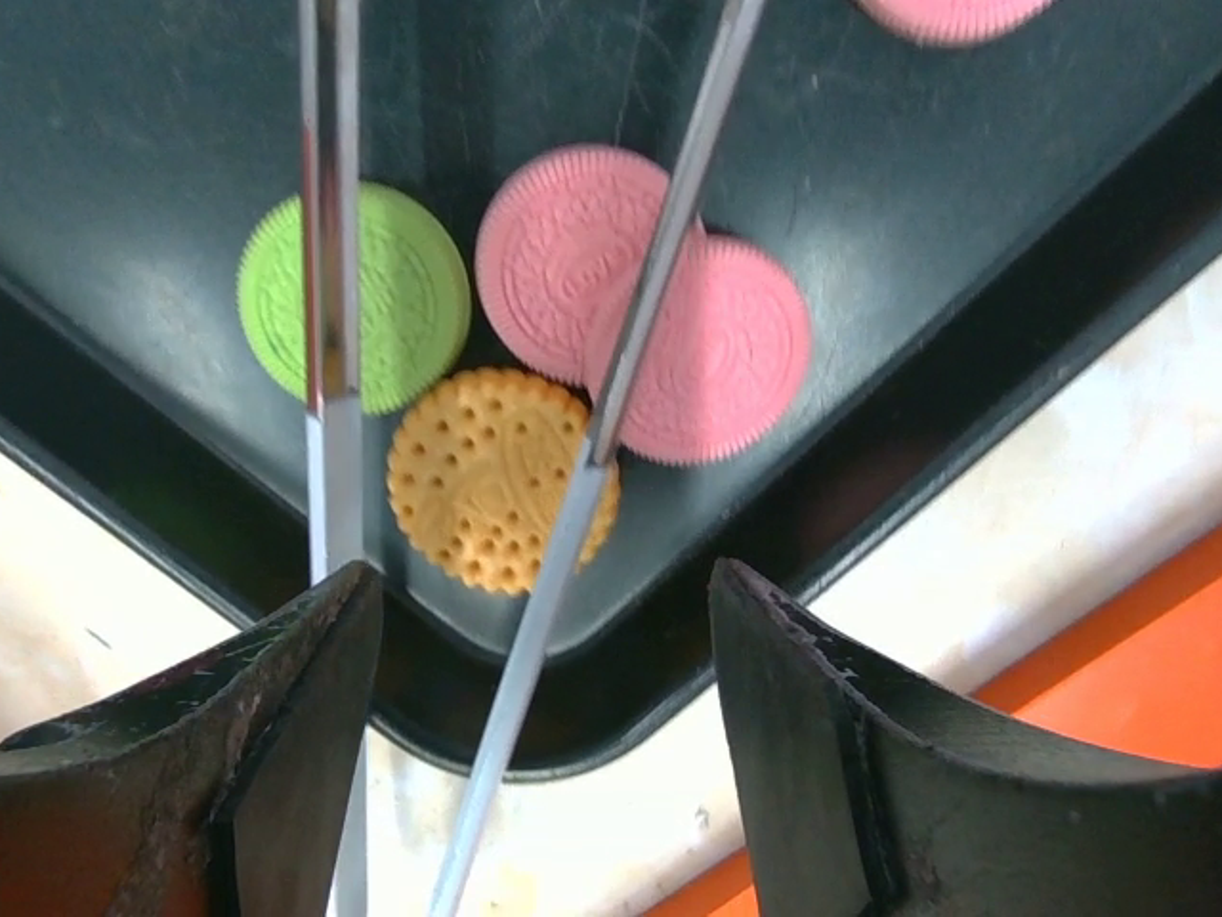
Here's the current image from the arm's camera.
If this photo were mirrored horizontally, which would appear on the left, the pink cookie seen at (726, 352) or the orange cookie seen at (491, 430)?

The pink cookie.

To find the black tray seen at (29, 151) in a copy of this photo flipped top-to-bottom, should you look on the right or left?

Left.

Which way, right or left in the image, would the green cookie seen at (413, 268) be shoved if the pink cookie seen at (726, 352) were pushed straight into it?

Left.

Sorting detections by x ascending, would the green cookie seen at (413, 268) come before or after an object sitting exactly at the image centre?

Before.

